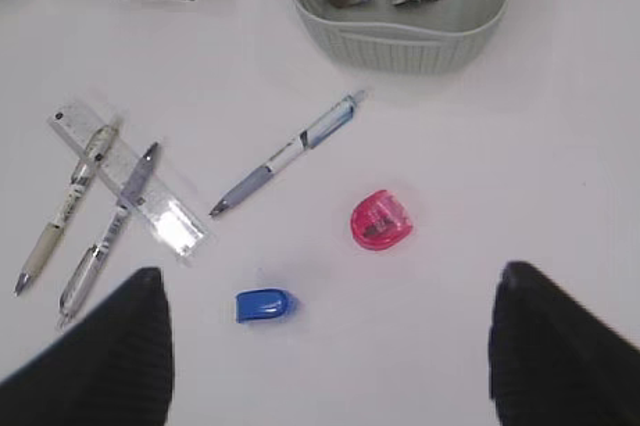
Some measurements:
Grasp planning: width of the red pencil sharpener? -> 4.0 centimeters
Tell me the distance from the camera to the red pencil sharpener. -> 48.0 centimeters
